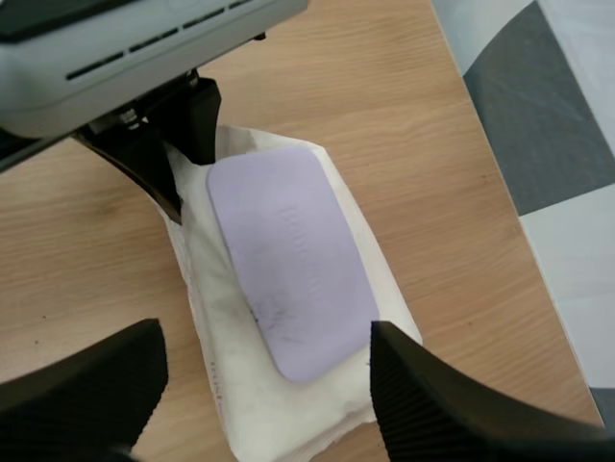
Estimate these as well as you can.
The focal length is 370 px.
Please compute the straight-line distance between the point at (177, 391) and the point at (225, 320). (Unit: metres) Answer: Roughly 0.080m.
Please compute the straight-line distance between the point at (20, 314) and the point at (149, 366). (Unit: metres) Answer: Roughly 0.162m.
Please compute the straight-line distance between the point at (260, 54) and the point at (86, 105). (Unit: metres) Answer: Roughly 0.242m.
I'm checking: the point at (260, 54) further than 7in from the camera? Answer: Yes.
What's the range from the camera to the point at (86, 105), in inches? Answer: Roughly 3.6in.
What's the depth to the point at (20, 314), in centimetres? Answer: Roughly 21.3cm.
